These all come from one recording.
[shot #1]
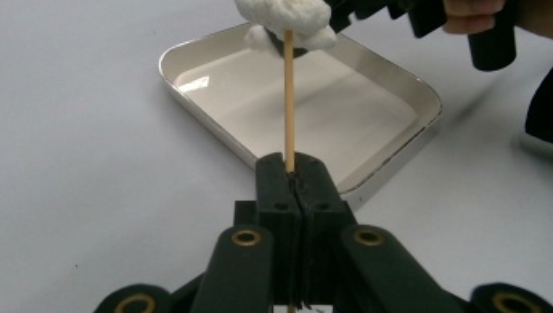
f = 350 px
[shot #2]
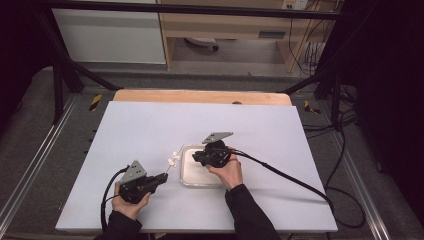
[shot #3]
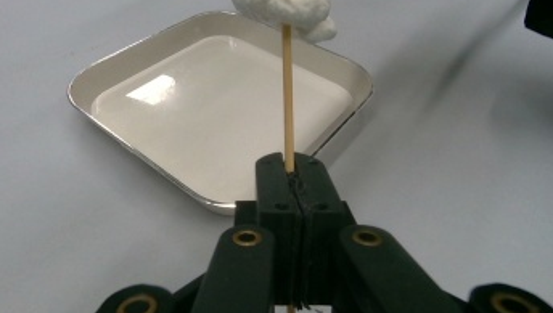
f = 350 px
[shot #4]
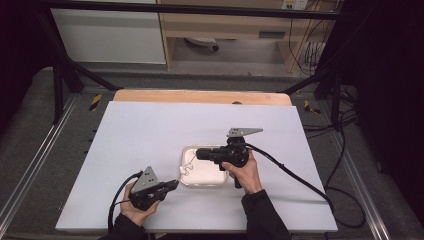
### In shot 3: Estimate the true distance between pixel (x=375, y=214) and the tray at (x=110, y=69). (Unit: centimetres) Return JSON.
{"estimate_cm": 18.6}

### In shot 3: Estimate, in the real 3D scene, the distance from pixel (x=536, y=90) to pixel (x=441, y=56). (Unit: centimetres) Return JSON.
{"estimate_cm": 7.1}

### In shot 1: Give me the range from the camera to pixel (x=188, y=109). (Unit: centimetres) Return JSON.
{"estimate_cm": 20.7}

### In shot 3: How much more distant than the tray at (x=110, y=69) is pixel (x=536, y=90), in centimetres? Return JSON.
{"estimate_cm": 5.4}

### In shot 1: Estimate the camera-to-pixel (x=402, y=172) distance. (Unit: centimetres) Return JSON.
{"estimate_cm": 21.6}

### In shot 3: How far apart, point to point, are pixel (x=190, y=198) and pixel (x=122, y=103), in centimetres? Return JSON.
{"estimate_cm": 8.7}

